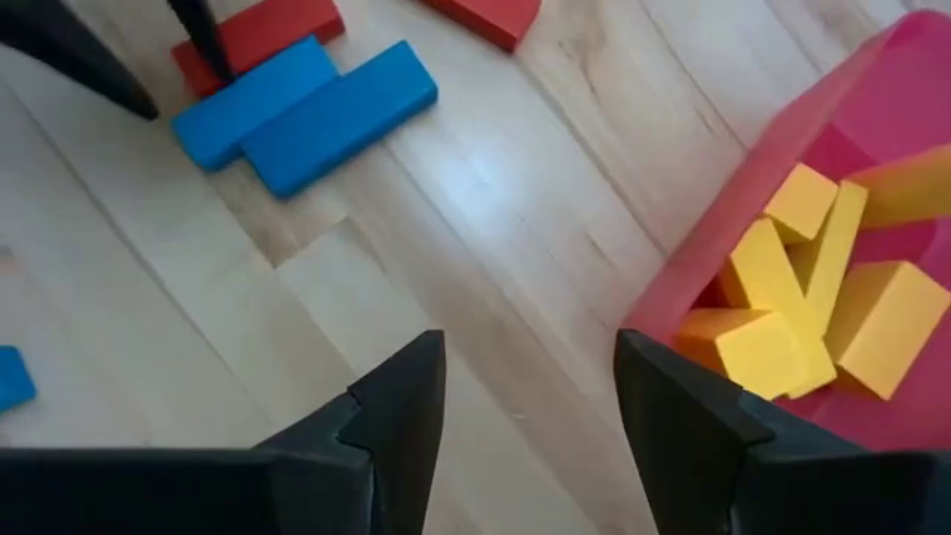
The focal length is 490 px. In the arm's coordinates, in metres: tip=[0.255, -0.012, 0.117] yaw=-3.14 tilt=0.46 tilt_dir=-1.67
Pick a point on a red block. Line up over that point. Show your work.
Red block: at (275, 23)
Going straight down, the gripper lands at: (492, 333)
Error right in the picture ≈ -0.102 m
Error up in the picture ≈ 0.142 m
Picture right, in the arm's axes = (cos(yaw), sin(yaw)) = (cos(-3.14), sin(-3.14)) = (-1.000, -0.002)
Picture up, in the arm's axes = (-sin(yaw), cos(yaw)) = (0.002, -1.000)
Move = error right * picture right + error up * picture up = -0.102 * (-1.000, -0.002) + 0.142 * (0.002, -1.000) = (0.102, -0.142) m
New position = tip + move = (0.255, -0.012) + (0.102, -0.142) = (0.357, -0.154) m
Distance to move = sqrt(0.102^2 + (-0.142)^2) = 0.175 m
Lined up to begin with (within 0.02 m)? 0.175 >= 0.02, so no
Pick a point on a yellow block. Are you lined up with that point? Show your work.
Yellow block: at (893, 303)
Going straight down, the gripper lands at: (492, 333)
Error right in the picture ≈ 0.183 m
Error up in the picture ≈ 0.015 m
Picture right, in the arm's axes = (cos(yaw), sin(yaw)) = (cos(-3.14), sin(-3.14)) = (-1.000, -0.002)
Picture up, in the arm's axes = (-sin(yaw), cos(yaw)) = (0.002, -1.000)
Move = error right * picture right + error up * picture up = 0.183 * (-1.000, -0.002) + 0.015 * (0.002, -1.000) = (-0.183, -0.015) m
New position = tip + move = (0.255, -0.012) + (-0.183, -0.015) = (0.072, -0.027) m
Distance to move = sqrt((-0.183)^2 + (-0.015)^2) = 0.184 m
Lined up (within 0.02 m)? 0.184 >= 0.02, so no
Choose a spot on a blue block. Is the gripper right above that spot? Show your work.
Blue block: at (354, 110)
Going straight down, the gripper lands at: (492, 333)
Error right in the picture ≈ -0.065 m
Error up in the picture ≈ 0.102 m
Picture right, in the arm's axes = (cos(yaw), sin(yaw)) = (cos(-3.14), sin(-3.14)) = (-1.000, -0.002)
Picture up, in the arm's axes = (-sin(yaw), cos(yaw)) = (0.002, -1.000)
Move = error right * picture right + error up * picture up = -0.065 * (-1.000, -0.002) + 0.102 * (0.002, -1.000) = (0.065, -0.102) m
New position = tip + move = (0.255, -0.012) + (0.065, -0.102) = (0.320, -0.114) m
Distance to move = sqrt(0.065^2 + (-0.102)^2) = 0.121 m
Lined up (within 0.02 m)? 0.121 >= 0.02, so no
